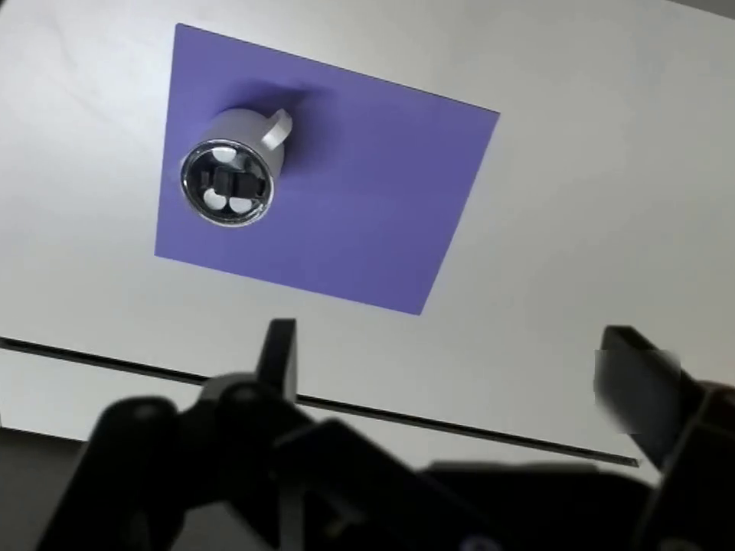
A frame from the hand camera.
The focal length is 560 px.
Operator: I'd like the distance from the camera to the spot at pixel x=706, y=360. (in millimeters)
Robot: 769 mm
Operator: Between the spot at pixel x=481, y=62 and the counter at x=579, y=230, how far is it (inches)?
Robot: 9.0 in
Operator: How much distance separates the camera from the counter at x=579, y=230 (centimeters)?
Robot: 65.5 cm
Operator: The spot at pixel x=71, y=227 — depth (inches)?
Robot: 25.0 in
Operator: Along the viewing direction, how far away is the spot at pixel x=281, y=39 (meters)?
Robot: 0.534 m
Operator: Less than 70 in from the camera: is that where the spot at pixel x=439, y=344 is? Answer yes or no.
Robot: Yes
